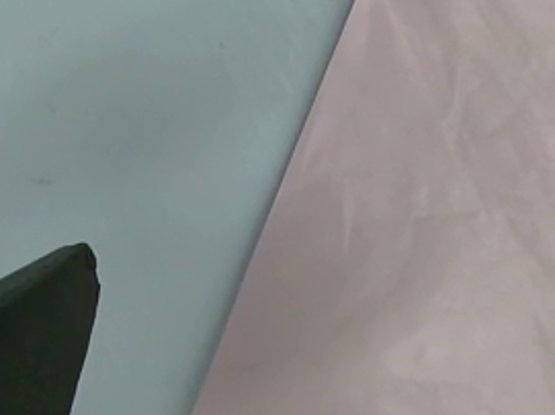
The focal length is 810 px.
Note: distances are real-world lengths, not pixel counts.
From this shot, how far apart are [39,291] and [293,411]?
21.9cm

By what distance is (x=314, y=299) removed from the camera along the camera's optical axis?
0.319 metres

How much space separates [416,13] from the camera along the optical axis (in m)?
0.288

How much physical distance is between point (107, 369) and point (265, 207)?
96mm

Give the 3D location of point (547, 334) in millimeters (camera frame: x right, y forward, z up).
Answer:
(106, 309, -50)

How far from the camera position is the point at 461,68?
0.291 meters

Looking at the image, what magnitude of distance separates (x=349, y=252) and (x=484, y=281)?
0.054 metres

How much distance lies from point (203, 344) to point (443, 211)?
110mm

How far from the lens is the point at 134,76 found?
0.308m

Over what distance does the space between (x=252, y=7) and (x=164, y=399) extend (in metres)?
0.163

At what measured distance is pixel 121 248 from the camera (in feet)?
1.067

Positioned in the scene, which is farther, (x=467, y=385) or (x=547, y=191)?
(x=467, y=385)

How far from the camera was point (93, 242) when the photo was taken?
0.326 m

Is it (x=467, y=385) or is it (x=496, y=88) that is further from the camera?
(x=467, y=385)

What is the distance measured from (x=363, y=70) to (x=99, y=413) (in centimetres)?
17.9

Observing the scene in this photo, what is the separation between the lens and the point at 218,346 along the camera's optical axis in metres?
0.328

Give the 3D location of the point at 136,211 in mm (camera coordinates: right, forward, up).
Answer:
(-55, 321, -1)

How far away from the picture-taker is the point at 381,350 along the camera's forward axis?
1.047 feet

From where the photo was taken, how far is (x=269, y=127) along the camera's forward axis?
307 millimetres

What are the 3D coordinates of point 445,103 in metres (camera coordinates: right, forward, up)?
(0.063, 0.295, 0.039)
